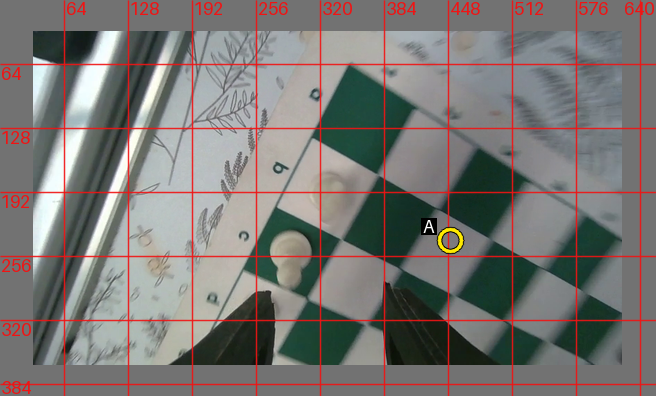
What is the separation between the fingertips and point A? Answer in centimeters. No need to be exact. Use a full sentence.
Measured at the fingertips, my distance to point A is 9 cm.
